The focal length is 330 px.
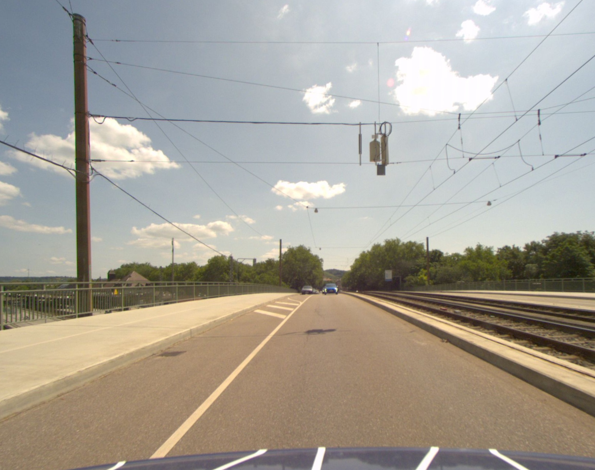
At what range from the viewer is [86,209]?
13.4m

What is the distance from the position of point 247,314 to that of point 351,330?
757 cm

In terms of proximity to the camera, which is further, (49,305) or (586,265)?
(586,265)

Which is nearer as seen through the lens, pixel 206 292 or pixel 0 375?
pixel 0 375

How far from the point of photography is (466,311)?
41.3 ft

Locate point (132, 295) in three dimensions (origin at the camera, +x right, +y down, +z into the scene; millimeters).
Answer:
(-7093, 2682, 14855)

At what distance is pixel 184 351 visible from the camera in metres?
8.08

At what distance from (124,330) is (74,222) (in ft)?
18.3

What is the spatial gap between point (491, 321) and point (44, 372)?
1109 centimetres

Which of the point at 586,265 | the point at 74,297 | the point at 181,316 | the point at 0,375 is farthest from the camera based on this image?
the point at 586,265

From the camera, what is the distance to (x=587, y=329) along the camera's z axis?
23.9 ft

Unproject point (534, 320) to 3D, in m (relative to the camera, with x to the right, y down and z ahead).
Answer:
(7.05, 2.50, 9.13)

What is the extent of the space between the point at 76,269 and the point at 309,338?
371 inches

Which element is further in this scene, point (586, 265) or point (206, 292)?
point (586, 265)

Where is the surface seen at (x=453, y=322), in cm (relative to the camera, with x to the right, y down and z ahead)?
(495, 275, 992)

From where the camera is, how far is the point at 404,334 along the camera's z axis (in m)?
8.76

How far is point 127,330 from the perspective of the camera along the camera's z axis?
985 cm

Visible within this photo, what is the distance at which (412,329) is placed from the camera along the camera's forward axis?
9615 millimetres

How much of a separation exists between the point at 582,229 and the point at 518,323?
8369cm

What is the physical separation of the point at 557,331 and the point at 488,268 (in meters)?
76.1

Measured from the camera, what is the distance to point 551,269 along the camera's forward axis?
57.5 meters

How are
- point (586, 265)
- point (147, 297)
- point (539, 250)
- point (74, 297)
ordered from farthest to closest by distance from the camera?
1. point (539, 250)
2. point (586, 265)
3. point (147, 297)
4. point (74, 297)

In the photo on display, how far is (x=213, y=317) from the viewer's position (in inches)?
514
